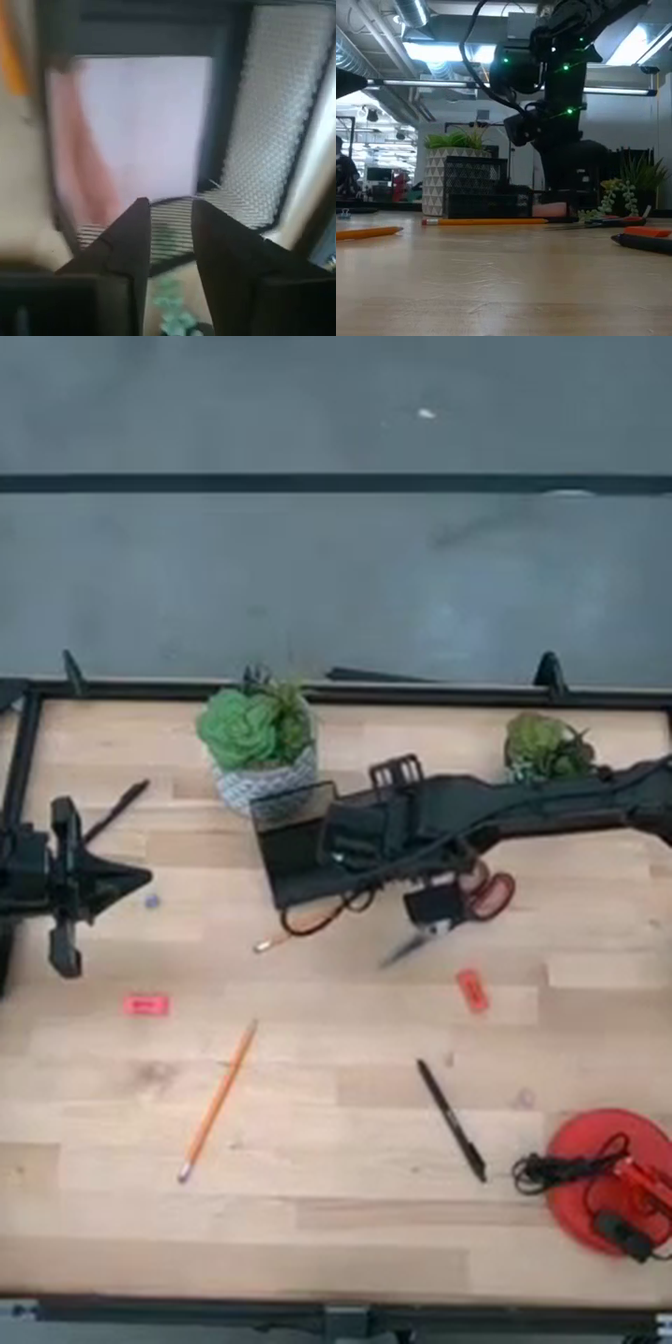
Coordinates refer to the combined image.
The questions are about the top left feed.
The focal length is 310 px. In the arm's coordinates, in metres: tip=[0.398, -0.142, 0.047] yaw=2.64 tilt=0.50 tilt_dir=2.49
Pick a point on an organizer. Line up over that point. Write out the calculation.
Organizer: at (278, 121)
Spot straight below the gripper: (108, 165)
Offset right in the image ≈ 0.073 m
Offset up in the image ≈ 0.022 m
Image right, in the arm's axes = (cos(yaw), sin(yaw)) = (cos(2.64), sin(2.64)) = (-0.877, 0.481)
Image up, in the arm's axes = (-sin(yaw), cos(yaw)) = (-0.481, -0.877)
Move = offset right × image right + offset up × image up = 0.073 × (-0.877, 0.481) + 0.022 × (-0.481, -0.877) = (-0.075, 0.016) m
Goal = tip + move = (0.398, -0.142) + (-0.075, 0.016) = (0.323, -0.126) m
Length of the move = √((-0.075)² + 0.016²) = 0.077 m
Already lined up (within 0.02 m)? 0.077 ≥ 0.02, so no
